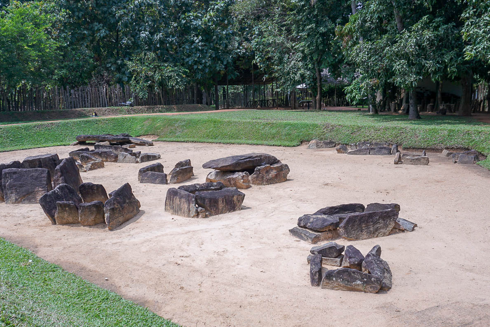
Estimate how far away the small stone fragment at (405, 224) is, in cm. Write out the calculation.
Edges: (395, 219), (416, 226)
Actual size ~ 30.8 cm
Size in pixels = sqrt((416 - 395)**2 + (226 - 219)**2) = 22 px
Focal length ~ 440 px
Depth = focal length * actual size / size in pixels = 440 * 30.8 / 22 = 616.0 cm
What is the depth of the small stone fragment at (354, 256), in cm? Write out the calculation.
Edges: (352, 245), (347, 267)
Actual size ~ 24.7 cm
Size in pixels = sqrt((352 - 347)**2 + (267 - 245)**2) = 23 px
Depth = focal length * actual size / size in pixels = 440 * 24.7 / 23 = 472.5 cm
